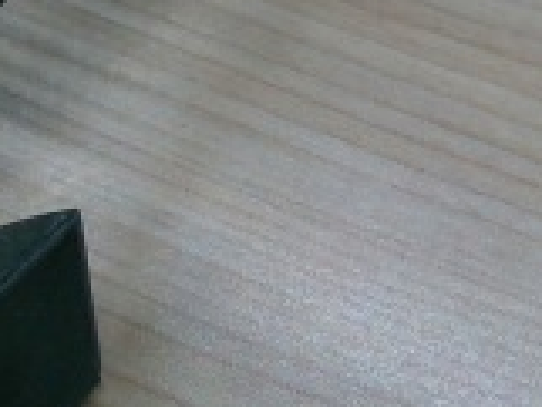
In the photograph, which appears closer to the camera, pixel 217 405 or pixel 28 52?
pixel 217 405

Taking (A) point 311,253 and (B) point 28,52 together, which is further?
(B) point 28,52

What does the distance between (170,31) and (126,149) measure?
0.02 m

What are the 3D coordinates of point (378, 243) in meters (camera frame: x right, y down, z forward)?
(0.016, 0.006, 0.106)

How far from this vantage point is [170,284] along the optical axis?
0.11m

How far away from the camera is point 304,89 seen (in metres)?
0.12

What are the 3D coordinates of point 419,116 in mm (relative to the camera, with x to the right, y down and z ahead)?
(23, -14, 113)

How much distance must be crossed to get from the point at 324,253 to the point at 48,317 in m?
0.04

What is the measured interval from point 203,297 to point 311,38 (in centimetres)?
4.6

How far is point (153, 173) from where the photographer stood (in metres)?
0.12

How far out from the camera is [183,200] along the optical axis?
0.372 feet

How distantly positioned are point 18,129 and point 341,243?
5.5 cm

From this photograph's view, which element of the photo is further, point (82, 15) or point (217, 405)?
point (82, 15)

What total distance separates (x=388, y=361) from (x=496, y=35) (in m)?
0.06

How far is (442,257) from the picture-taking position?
0.339 feet

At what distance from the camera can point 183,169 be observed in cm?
11.5

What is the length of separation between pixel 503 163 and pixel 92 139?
0.06 metres

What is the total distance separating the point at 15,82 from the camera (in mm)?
126

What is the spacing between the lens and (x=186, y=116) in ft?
0.39

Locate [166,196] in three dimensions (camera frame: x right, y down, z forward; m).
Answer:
(-0.015, -0.001, 0.114)

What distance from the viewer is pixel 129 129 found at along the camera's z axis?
12.0 cm
